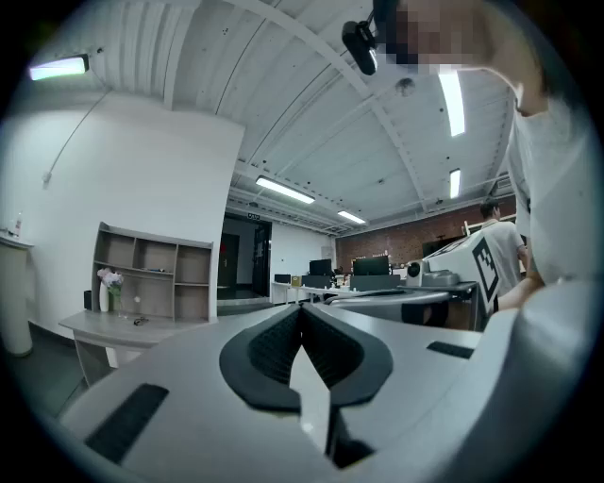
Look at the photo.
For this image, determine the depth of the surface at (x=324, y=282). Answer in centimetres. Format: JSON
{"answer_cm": 264.6}
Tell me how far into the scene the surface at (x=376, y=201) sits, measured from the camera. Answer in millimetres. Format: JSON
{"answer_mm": 3457}
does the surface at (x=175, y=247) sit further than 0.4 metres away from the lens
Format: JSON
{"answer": true}
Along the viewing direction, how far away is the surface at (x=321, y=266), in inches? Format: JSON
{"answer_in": 113.6}
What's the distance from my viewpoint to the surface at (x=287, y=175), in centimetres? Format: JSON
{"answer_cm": 261.1}
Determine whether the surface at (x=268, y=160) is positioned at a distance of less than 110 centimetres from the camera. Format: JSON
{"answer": false}
